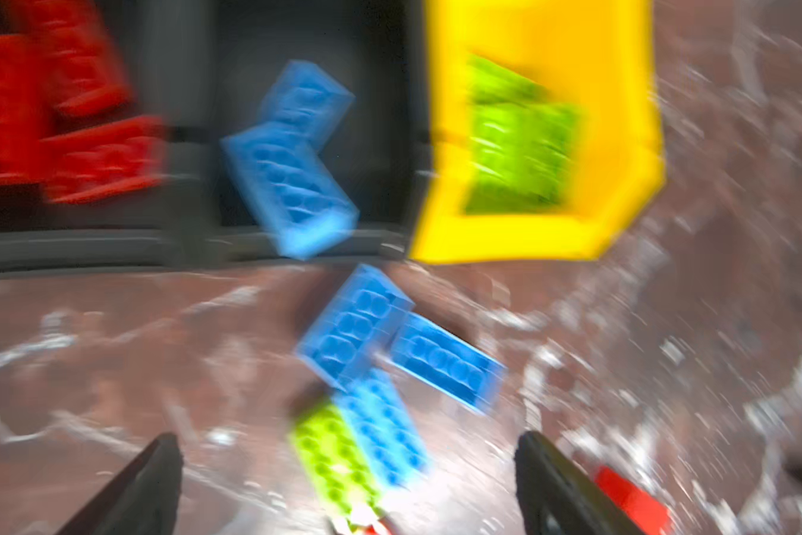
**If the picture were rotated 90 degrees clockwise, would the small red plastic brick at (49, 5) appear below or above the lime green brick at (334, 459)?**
above

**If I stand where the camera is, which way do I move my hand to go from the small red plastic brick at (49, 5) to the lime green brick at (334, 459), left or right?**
right

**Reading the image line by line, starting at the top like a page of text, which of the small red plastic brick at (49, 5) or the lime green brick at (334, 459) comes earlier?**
the small red plastic brick

